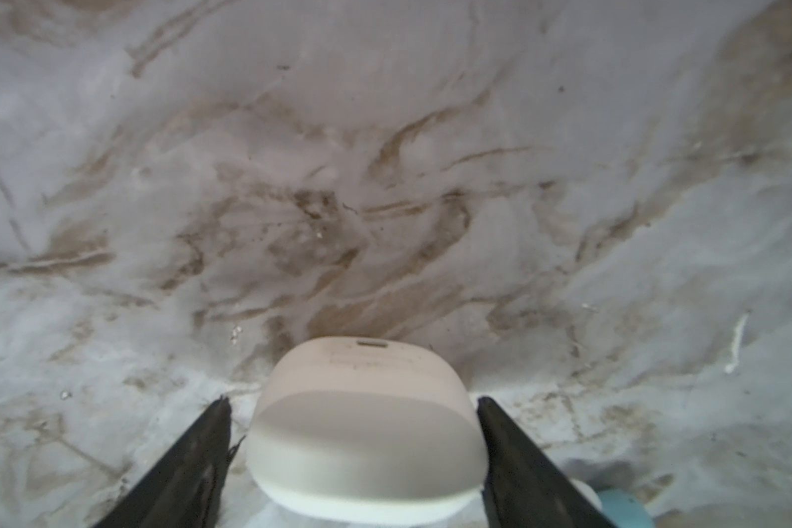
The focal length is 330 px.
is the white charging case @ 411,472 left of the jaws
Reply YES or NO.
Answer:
NO
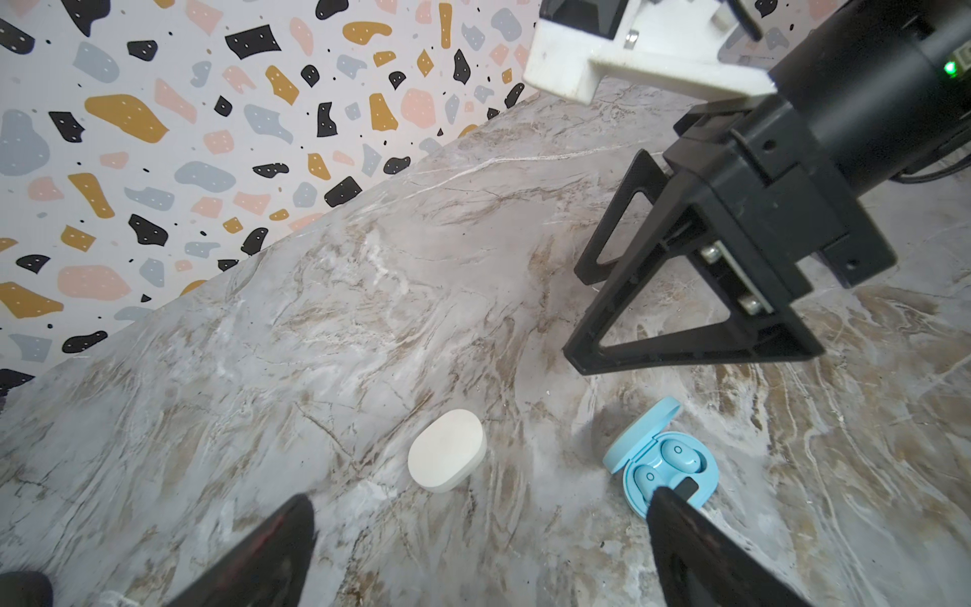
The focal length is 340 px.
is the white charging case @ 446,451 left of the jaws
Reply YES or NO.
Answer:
YES
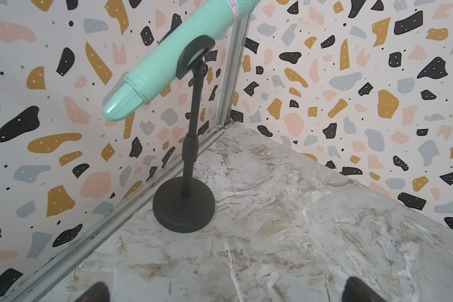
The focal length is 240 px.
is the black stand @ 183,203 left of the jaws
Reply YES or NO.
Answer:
YES
